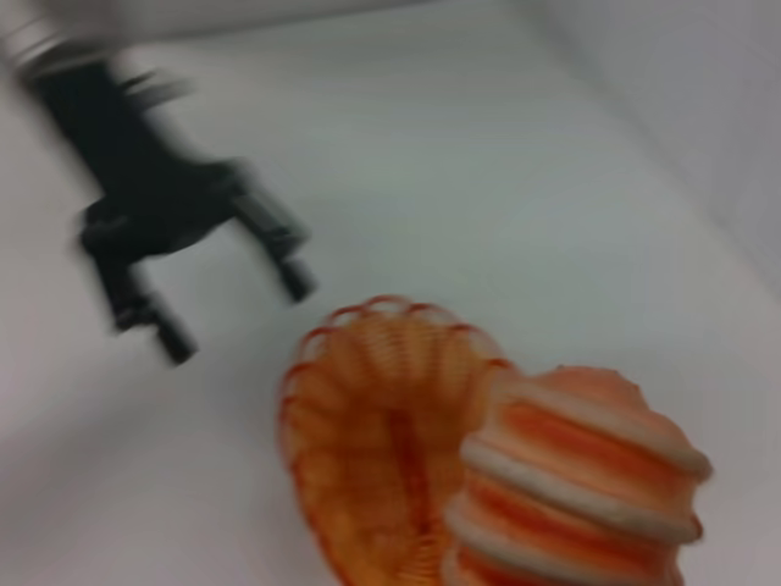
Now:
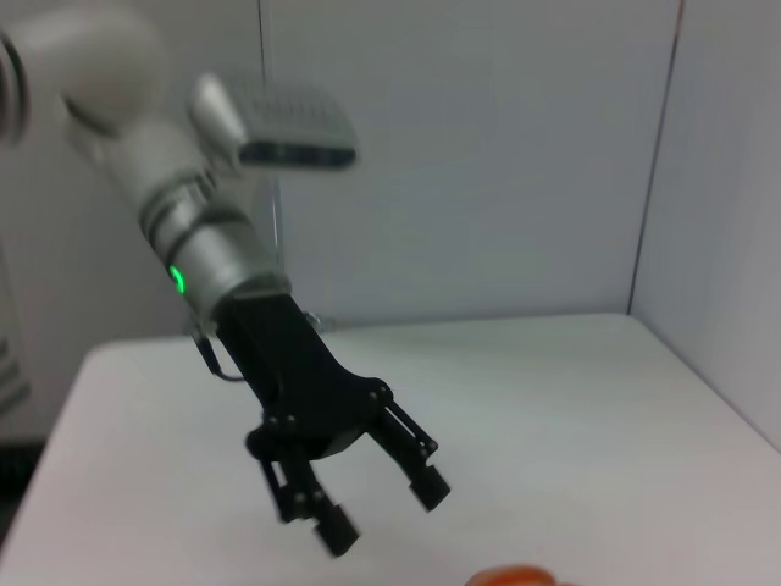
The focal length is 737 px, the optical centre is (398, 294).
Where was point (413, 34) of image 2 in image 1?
out of view
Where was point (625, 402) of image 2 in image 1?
[531, 107]
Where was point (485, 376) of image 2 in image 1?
[392, 86]
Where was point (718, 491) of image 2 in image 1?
[605, 194]
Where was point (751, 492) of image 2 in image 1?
[636, 194]
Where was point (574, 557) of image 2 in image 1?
[461, 267]
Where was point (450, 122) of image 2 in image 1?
out of view
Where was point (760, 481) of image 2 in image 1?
[648, 182]
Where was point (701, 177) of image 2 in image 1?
out of view
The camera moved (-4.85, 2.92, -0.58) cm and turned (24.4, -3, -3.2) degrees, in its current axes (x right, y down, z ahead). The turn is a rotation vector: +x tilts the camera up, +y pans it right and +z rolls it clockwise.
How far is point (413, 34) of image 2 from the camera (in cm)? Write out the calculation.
Same point in image 1: out of view, so can't triangulate
Depth by eye ~ 68.9 cm
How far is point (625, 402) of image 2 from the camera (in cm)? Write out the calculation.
Same point in image 1: (531, 107)
Lens distortion: small
Corrected for the turn = (531, 107) rotated by (-24.4, 3, 3.2) degrees = (571, 435)
Shift in x = 571 - 625 = -54 px
Pixels from centre = 571 - 398 = 173 px
Depth = (focal length * move right - pixels from centre * move ahead) / shift = (737 * (-4.85) - 173 * (-0.58)) / (-54) = (-3574.45 - (-100.34)) / (-54) = -3474.11 / (-54) = 64.3 cm
